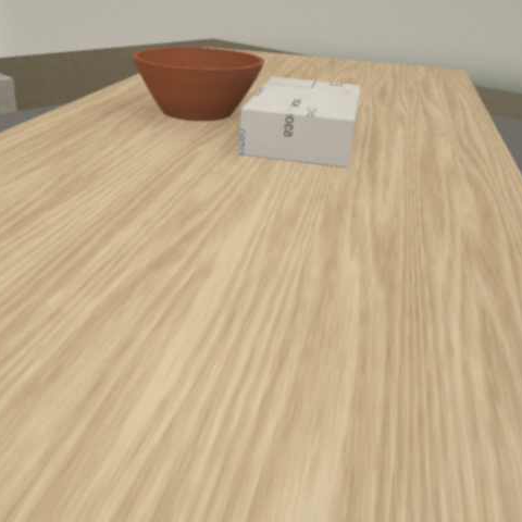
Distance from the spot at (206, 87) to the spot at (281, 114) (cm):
8
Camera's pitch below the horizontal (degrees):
28
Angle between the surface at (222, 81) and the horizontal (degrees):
66
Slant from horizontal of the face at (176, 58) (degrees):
67
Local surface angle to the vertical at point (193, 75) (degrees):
20
